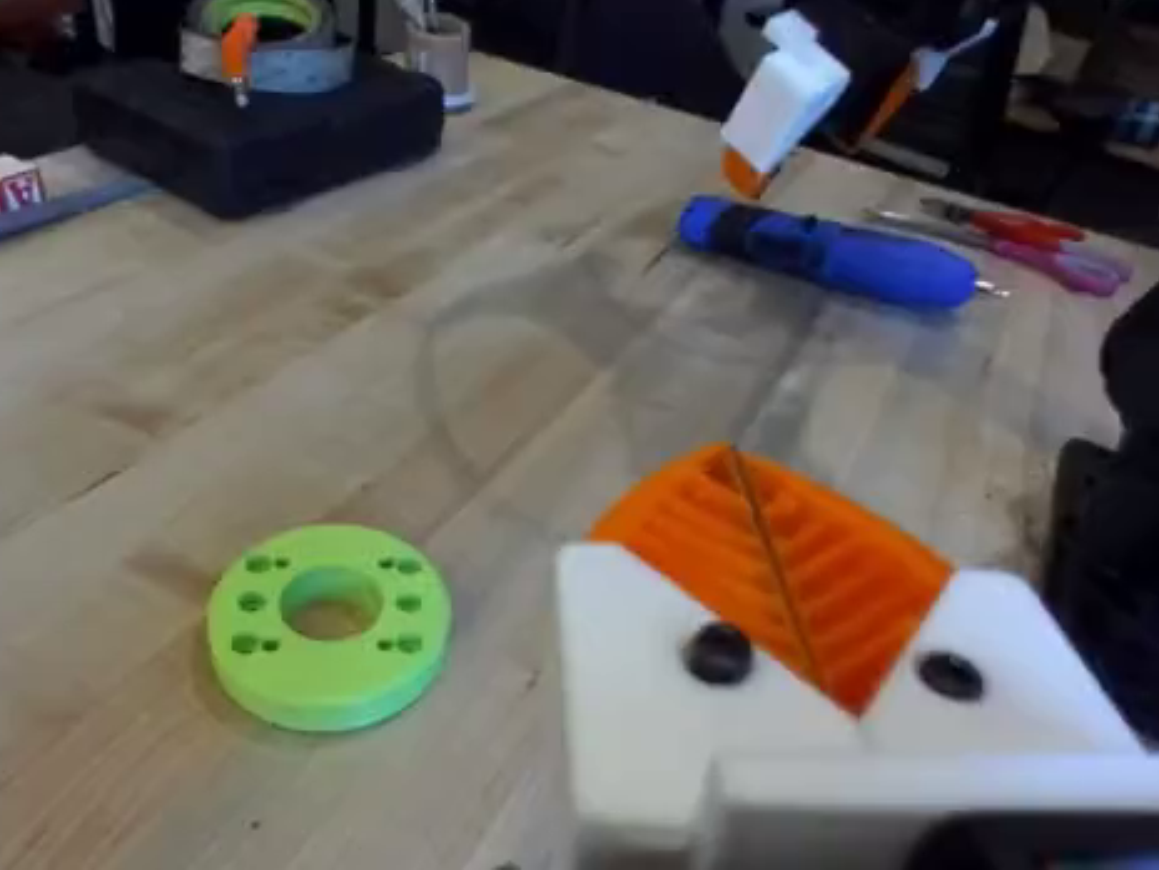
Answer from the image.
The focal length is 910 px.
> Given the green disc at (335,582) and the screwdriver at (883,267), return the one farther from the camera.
the screwdriver
